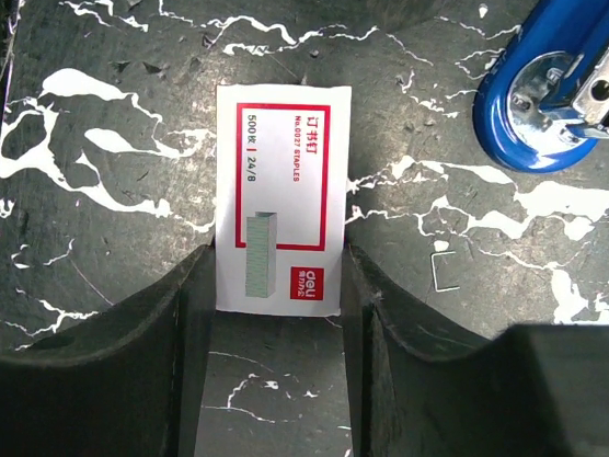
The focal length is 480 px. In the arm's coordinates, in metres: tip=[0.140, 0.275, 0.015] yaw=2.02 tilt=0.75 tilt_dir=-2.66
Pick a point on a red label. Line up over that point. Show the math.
Red label: pixel (307, 276)
Where the gripper would land: (278, 254)
Error right in the image ≈ 0.009 m
Error up in the image ≈ -0.005 m
Image right, in the arm's axes = (cos(yaw), sin(yaw)) = (cos(2.02), sin(2.02)) = (-0.434, 0.901)
Image up, in the arm's axes = (-sin(yaw), cos(yaw)) = (-0.901, -0.434)
Move = error right · image right + error up · image up = 0.009 · (-0.434, 0.901) + (-0.005) · (-0.901, -0.434) = (0.001, 0.010) m
New position = tip + move = (0.140, 0.275) + (0.001, 0.010) = (0.141, 0.285) m
Length of the move = √(0.001² + 0.010²) = 0.010 m
Lined up before moving (within 0.02 m)? 0.010 < 0.02, so yes
